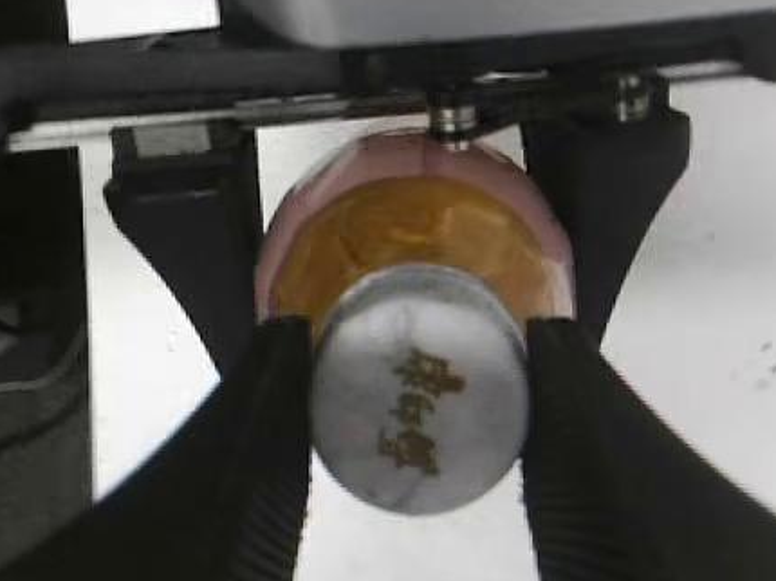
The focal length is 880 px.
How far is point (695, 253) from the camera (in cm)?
34.1
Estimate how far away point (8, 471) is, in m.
1.015
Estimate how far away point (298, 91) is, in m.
0.159
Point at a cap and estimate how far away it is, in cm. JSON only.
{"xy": [419, 406], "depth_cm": 11.6}
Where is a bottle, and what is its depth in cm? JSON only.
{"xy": [415, 249], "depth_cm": 14.2}
